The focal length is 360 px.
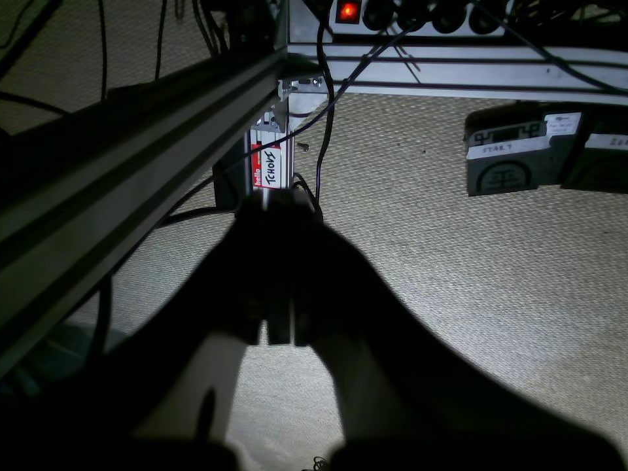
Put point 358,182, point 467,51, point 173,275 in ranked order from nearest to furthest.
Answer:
point 467,51 < point 358,182 < point 173,275

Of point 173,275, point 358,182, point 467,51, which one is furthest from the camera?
point 173,275

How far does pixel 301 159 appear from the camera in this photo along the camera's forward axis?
626mm

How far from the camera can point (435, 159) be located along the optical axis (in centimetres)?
59.7

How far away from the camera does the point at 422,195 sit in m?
0.635

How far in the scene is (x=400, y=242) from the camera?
2.269 feet

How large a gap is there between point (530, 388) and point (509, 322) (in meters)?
0.216

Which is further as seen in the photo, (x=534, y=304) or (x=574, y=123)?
(x=534, y=304)

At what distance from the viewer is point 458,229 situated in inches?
26.00

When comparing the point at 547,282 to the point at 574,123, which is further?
the point at 547,282

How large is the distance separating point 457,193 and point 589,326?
392mm

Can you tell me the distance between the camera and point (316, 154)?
617mm

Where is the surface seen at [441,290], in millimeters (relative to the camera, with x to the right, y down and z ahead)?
(252, 110, 738)

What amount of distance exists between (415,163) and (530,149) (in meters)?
0.158

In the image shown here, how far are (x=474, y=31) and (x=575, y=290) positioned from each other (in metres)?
0.522

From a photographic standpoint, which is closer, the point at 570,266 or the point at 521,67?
the point at 521,67

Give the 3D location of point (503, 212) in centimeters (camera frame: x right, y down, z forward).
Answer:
(31.6, -3.9, 63.0)

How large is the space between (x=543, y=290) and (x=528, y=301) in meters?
0.036

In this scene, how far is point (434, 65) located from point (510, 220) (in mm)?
323

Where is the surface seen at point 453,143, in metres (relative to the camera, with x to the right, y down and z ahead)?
(0.216, -0.144, 0.580)

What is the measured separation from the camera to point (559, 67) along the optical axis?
0.425 meters

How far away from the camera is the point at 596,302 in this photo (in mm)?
699

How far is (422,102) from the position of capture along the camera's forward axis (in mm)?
553
